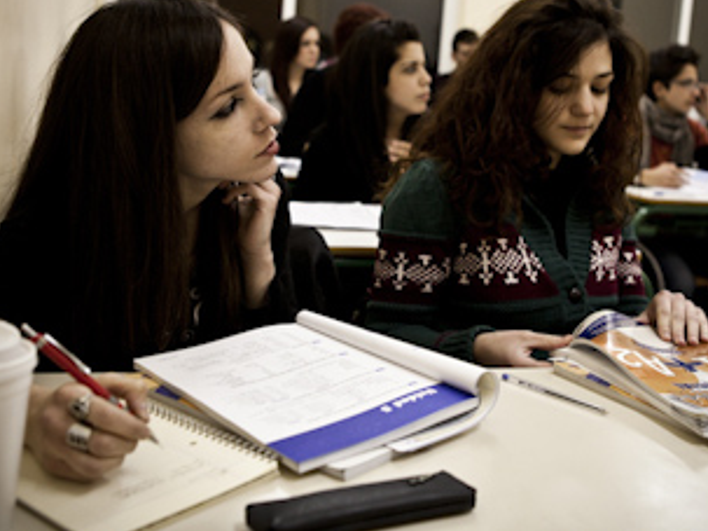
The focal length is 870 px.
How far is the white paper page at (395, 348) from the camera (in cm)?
104.1
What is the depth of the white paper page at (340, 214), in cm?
242.0
